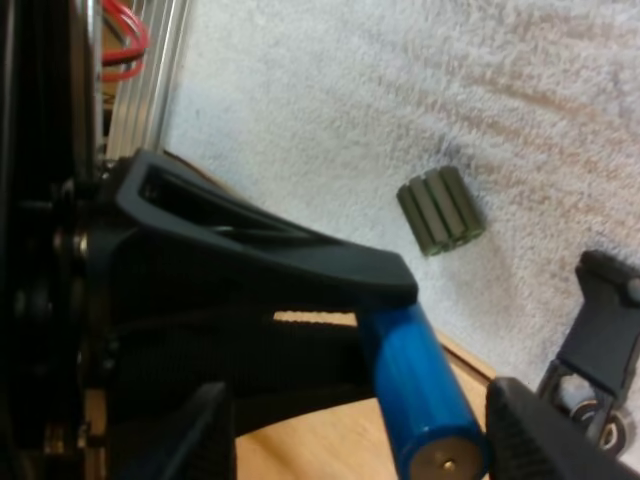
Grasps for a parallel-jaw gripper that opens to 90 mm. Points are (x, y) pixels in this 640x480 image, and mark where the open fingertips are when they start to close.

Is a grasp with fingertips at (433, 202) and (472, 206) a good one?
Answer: No

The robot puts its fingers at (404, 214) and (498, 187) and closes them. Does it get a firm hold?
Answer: Yes

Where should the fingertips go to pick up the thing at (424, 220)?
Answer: [[407, 235], [505, 188]]

